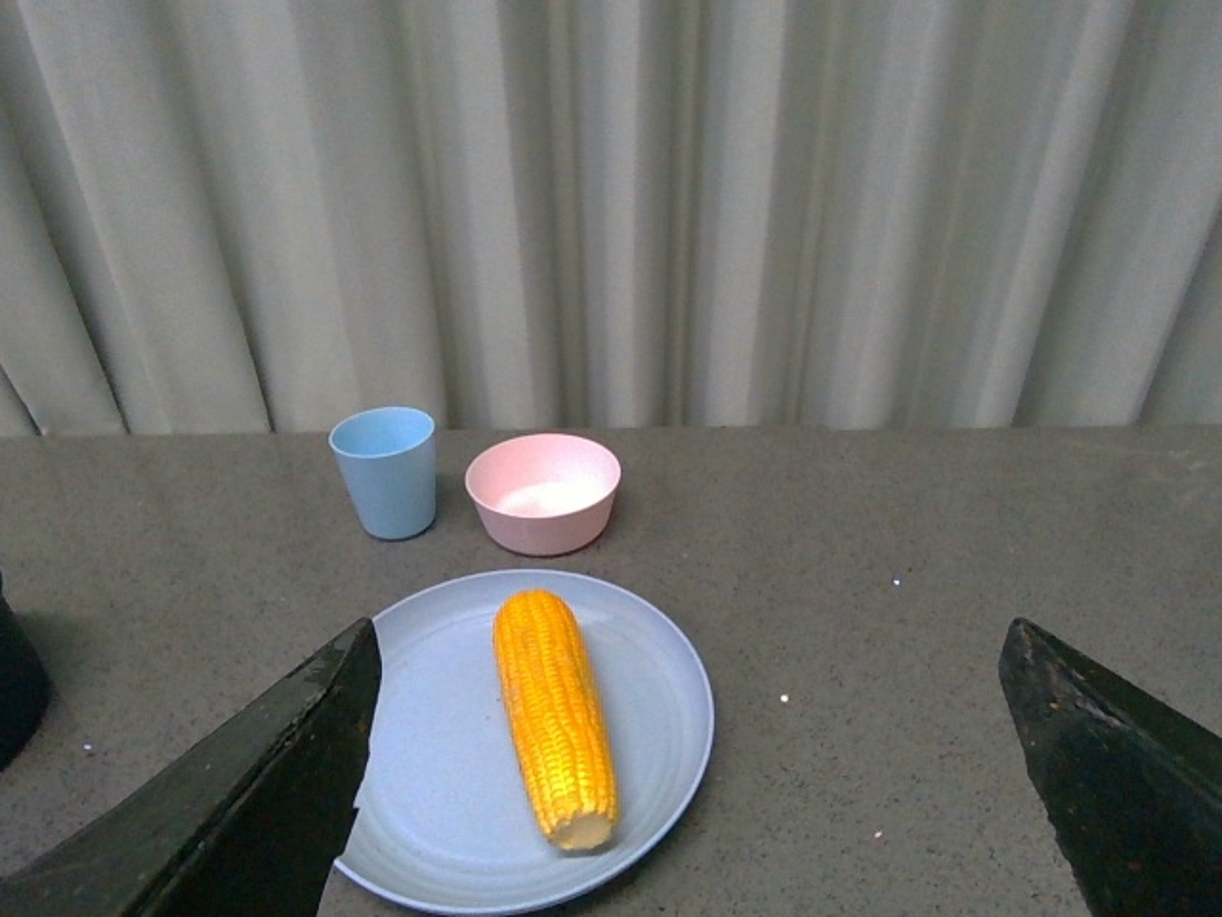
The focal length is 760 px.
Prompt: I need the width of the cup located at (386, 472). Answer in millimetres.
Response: 67

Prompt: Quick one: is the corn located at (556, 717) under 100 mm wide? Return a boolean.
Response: True

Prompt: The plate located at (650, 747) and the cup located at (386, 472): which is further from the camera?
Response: cup

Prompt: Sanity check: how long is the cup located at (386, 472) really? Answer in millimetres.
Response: 106

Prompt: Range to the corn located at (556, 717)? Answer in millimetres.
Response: 376

